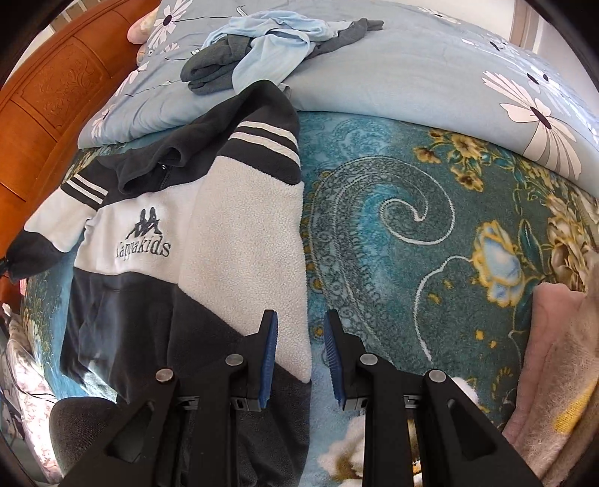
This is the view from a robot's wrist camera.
floral bed blanket visible? Reply YES or NO.

YES

